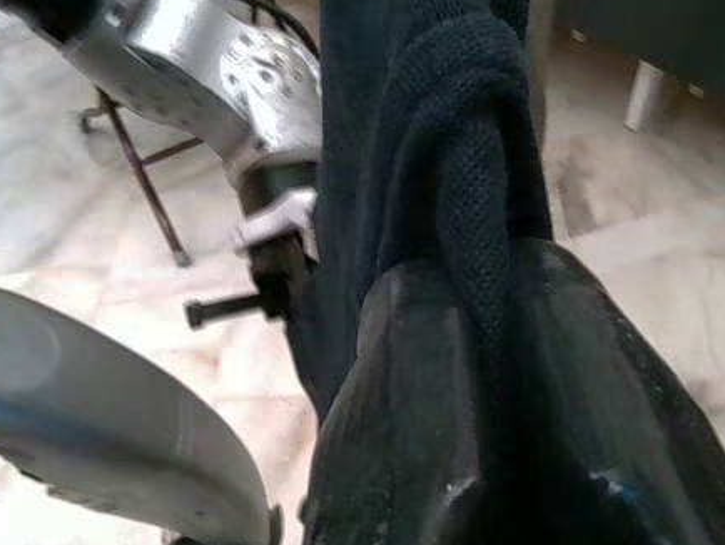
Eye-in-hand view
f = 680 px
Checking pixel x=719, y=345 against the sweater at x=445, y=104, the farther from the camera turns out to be pixel x=719, y=345.
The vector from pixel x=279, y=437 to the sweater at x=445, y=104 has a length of 99.3 cm.
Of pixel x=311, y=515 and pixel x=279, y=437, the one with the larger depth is pixel x=279, y=437.
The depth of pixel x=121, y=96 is 33.8 cm.
